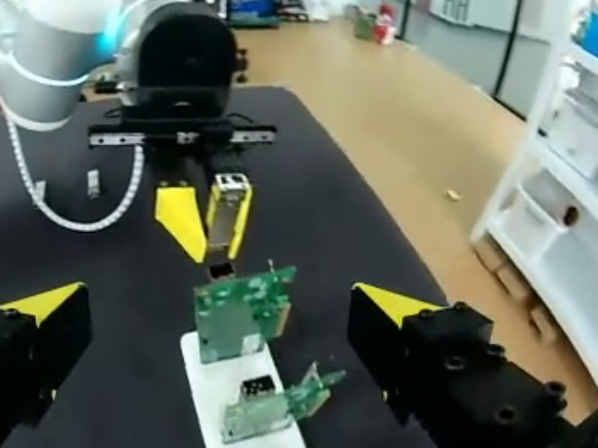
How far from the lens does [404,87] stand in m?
2.700

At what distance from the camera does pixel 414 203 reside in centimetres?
170.2

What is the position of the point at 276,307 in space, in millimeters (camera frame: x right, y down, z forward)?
(-14, 60, 254)

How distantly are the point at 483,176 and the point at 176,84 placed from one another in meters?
2.124

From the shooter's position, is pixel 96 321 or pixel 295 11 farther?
pixel 295 11

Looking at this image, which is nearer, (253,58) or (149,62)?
(149,62)

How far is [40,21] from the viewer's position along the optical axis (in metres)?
0.225

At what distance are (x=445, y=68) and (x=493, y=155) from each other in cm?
160.3

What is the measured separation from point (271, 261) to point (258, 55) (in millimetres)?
2834

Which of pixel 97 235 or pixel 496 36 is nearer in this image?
pixel 97 235

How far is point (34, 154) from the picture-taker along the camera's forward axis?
0.465m

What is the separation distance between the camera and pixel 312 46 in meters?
3.130

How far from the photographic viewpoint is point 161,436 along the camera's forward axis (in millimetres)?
254

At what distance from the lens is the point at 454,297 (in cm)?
133.2

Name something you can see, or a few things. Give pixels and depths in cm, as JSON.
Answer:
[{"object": "module", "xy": [225, 203], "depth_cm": 17.0}]

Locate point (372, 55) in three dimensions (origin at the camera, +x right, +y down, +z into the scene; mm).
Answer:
(768, -1598, 3194)

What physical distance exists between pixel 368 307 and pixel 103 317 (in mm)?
315

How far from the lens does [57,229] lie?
0.382 meters
